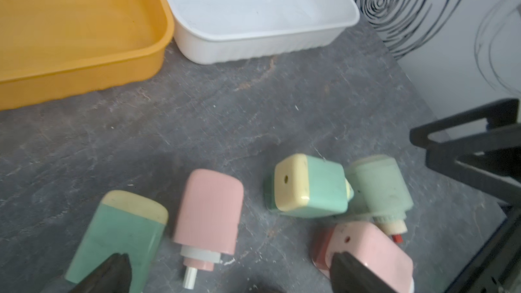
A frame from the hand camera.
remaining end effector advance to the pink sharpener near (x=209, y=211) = 3.1 inches
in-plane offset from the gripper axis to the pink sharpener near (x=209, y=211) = left by 0.6 inches, then down by 2.0 inches
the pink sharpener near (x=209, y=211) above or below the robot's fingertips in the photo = above
